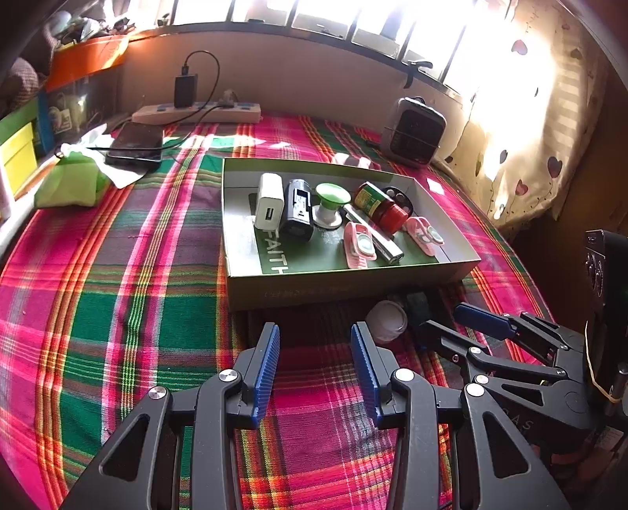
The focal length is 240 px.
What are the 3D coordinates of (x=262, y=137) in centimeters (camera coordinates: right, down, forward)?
(-8.2, -20.7, 34.4)

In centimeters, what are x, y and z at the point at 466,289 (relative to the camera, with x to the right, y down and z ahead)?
(17.0, 2.5, 23.0)

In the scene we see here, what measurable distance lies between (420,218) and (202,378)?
259 millimetres

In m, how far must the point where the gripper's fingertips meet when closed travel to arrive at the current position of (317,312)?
0.036

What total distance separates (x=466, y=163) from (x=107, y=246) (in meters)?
0.808

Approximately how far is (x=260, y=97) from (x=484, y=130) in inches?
24.12

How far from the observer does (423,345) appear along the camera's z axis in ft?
0.507

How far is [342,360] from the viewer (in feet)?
0.484

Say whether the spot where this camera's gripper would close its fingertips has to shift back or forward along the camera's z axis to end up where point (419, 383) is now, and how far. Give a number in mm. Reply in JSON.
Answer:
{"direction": "back", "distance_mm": 59}

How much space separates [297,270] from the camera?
0.597 ft

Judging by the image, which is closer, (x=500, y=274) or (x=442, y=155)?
(x=500, y=274)

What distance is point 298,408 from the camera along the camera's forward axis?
4.74 inches

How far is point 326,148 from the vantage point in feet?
1.223

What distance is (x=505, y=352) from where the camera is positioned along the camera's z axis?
185 mm

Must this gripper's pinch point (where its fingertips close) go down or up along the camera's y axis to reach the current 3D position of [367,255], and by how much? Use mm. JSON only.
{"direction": "up", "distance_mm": 43}

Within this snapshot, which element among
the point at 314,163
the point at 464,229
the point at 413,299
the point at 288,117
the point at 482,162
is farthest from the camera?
the point at 482,162

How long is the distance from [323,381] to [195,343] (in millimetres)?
81

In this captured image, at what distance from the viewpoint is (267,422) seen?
0.111m

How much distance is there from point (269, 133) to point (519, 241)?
1.022 meters

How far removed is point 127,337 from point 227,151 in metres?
0.255

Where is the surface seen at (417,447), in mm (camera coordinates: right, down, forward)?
(27, 46, 45)

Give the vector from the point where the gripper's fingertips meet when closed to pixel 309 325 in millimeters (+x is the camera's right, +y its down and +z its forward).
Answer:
(-3, 5, 28)

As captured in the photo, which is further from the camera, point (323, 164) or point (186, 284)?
point (323, 164)

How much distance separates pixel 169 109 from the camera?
32.2 cm

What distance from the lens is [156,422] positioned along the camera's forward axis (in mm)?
50

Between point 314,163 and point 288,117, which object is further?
point 288,117

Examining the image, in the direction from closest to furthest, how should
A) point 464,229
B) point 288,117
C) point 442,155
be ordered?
point 464,229, point 288,117, point 442,155
